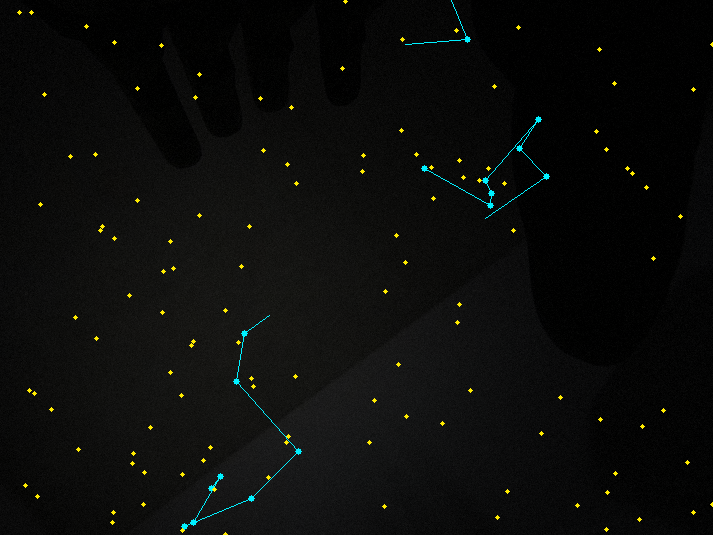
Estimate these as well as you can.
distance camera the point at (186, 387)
Looking through the camera, the point at (186, 387) is about 61.1 centimeters away.
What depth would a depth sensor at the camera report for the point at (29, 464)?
Seen from the camera, the point at (29, 464) lies at a depth of 56.4 centimeters.
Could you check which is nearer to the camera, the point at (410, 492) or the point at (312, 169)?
Checking the point at (410, 492) against the point at (312, 169), the one with less depth is the point at (410, 492).
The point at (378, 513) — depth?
Measured from the camera, the point at (378, 513) is 37.3 centimeters away.
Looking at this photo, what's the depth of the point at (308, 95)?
The point at (308, 95) appears at a camera distance of 63.8 centimeters.
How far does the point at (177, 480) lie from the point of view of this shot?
The depth of the point at (177, 480) is 61.3 centimeters.
